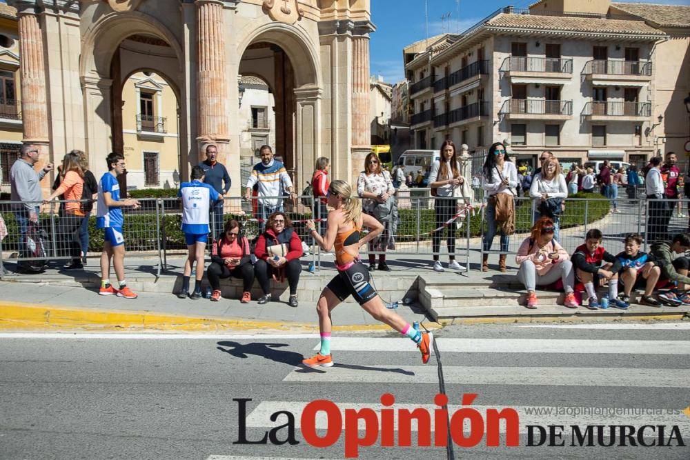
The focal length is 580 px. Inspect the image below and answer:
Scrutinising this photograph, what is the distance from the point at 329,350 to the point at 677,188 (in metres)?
13.0

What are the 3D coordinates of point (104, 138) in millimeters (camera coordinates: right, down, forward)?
(-6647, -2518, 16016)

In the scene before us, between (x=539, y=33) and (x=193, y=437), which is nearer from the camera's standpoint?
(x=193, y=437)

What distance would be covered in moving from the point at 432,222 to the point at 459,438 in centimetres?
583

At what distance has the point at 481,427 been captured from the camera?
14.2 feet

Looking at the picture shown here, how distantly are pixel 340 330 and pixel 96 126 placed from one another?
37.4 feet

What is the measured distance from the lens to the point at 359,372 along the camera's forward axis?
18.4ft

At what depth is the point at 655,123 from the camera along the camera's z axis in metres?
49.7

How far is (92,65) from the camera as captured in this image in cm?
1531

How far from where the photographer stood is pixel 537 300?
812cm

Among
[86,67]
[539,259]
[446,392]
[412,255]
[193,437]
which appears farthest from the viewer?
[86,67]

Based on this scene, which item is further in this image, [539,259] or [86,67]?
[86,67]

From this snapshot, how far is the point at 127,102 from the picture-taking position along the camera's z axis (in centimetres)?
3784

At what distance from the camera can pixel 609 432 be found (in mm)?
4242

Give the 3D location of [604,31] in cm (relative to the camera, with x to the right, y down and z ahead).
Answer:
(2092, -1600, 4666)

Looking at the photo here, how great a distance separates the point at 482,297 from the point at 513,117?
137 feet

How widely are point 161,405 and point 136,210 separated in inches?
235

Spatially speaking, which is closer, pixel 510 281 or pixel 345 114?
pixel 510 281

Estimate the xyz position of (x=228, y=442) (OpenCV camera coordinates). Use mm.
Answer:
(-818, 1496, 4078)

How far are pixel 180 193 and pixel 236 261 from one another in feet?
4.45

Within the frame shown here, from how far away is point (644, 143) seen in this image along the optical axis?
49.4 m

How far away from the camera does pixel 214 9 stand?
534 inches

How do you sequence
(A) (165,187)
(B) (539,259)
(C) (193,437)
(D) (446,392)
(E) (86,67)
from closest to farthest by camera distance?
(C) (193,437)
(D) (446,392)
(B) (539,259)
(E) (86,67)
(A) (165,187)
